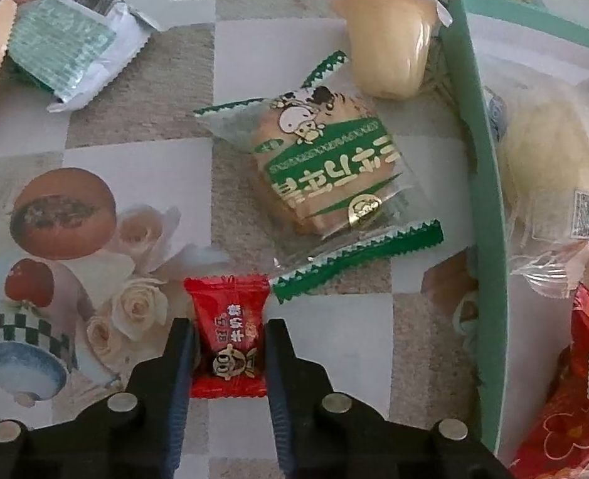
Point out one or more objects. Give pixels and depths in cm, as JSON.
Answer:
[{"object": "teal tray", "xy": [475, 136], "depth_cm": 13.4}, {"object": "small red candy packet", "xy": [228, 335], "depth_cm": 11.9}, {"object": "pale green packet", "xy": [72, 46], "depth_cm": 12.3}, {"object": "pale jelly cup", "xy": [390, 46], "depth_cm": 12.6}]

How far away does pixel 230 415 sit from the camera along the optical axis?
12.9 centimetres

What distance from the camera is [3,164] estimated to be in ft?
0.456

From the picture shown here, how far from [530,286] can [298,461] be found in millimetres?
124

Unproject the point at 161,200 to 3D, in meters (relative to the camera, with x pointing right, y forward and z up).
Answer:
(-0.050, 0.141, 0.015)

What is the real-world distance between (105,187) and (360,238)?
0.100 metres

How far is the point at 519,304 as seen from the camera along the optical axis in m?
0.139

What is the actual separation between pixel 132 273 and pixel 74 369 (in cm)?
4.6

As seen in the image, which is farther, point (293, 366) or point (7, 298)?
point (7, 298)

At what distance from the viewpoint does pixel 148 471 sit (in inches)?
2.42

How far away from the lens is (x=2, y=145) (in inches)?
5.53

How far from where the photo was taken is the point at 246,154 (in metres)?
0.145

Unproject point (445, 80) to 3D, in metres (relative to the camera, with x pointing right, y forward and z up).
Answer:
(0.072, 0.157, 0.070)

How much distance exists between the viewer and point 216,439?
127 mm

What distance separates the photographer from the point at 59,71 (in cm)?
12.2

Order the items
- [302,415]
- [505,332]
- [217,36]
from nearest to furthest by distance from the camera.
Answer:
[302,415], [505,332], [217,36]

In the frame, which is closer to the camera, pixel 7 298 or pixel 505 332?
pixel 505 332

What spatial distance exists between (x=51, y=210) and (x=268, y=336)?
104 mm
